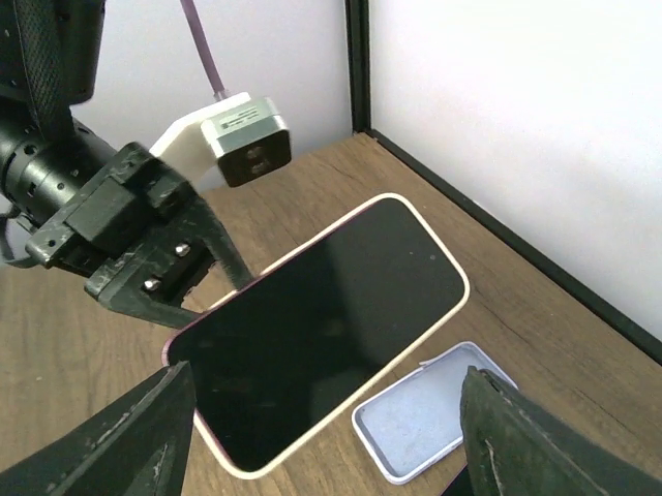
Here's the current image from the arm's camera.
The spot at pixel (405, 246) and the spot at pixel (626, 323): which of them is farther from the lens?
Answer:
The spot at pixel (626, 323)
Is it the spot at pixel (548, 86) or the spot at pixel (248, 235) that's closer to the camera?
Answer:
The spot at pixel (548, 86)
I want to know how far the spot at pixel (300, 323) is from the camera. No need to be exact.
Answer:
Around 0.19 meters
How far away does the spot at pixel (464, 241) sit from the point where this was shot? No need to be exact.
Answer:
Around 0.53 meters
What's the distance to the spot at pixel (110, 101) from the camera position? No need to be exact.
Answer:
Around 0.58 meters
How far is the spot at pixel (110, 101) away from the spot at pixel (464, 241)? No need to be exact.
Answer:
Around 0.54 meters
